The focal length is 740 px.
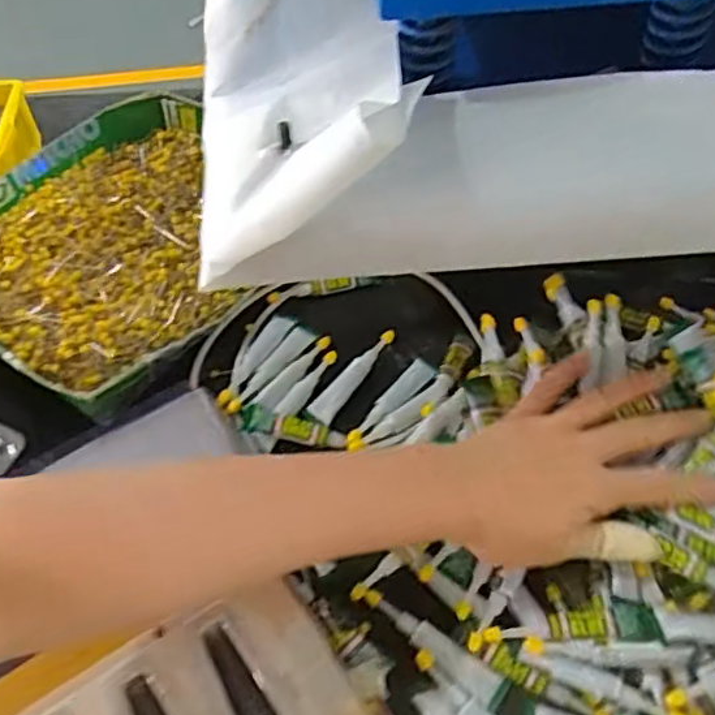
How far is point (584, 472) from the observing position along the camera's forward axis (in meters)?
0.389

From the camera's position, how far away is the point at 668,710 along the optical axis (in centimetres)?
36.1

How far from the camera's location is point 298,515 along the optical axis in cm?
32.6

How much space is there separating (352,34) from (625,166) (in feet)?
0.497

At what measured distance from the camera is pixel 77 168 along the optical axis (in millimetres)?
548

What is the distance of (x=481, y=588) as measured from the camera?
0.399 m

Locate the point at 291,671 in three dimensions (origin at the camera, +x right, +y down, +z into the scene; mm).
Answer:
(-31, 146, 358)

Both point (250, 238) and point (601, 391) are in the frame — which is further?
point (601, 391)

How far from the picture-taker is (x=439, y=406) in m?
0.450

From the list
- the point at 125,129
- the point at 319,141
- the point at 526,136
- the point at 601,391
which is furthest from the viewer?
the point at 125,129

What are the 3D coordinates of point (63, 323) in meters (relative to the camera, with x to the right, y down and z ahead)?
(-0.185, -0.021, 0.463)

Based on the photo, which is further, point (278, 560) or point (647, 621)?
point (647, 621)

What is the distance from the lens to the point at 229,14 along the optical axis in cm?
40.1

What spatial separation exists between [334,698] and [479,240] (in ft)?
0.729

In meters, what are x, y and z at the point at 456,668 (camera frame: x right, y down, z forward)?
(0.050, 0.156, 0.387)

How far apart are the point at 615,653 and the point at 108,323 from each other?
0.337 meters

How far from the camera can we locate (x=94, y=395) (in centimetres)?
43.9

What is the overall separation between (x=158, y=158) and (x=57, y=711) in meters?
0.372

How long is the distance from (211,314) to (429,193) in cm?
20.4

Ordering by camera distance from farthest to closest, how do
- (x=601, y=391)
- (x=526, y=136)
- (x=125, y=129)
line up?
(x=125, y=129) → (x=601, y=391) → (x=526, y=136)

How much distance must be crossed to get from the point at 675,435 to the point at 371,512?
0.181 m

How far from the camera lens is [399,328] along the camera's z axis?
49.9 cm
